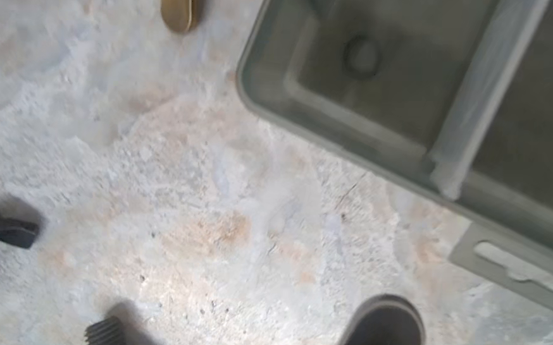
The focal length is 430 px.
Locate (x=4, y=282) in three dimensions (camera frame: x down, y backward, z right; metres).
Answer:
(0.043, -0.216, -0.113)

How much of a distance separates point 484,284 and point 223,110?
0.125 m

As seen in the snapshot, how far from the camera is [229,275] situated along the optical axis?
190 mm

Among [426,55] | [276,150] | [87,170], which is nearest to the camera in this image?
[426,55]

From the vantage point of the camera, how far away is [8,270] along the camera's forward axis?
21.4 cm

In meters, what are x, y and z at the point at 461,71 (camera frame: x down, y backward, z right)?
(-0.035, -0.149, 0.070)

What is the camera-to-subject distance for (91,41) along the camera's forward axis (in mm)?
187

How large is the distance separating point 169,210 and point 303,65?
79 millimetres

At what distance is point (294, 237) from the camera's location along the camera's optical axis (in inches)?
7.08

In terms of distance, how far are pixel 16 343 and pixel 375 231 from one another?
16.6 centimetres

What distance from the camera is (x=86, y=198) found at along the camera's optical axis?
0.655 feet

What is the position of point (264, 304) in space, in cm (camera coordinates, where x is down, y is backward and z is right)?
(5.2, -18.8, -0.3)

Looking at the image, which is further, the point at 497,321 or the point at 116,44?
the point at 116,44

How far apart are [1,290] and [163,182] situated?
8.8cm

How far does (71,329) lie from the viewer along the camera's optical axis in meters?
0.212

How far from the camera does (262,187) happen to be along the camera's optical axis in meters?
0.180

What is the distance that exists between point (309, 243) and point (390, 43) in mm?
82

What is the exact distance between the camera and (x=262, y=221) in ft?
0.597

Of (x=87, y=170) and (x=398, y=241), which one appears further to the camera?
(x=87, y=170)

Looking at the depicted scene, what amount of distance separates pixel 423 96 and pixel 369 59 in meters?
0.025

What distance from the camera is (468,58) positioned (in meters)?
0.148

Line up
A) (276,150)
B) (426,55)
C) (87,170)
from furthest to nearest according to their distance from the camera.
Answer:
(87,170) > (276,150) > (426,55)

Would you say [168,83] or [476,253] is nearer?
[476,253]
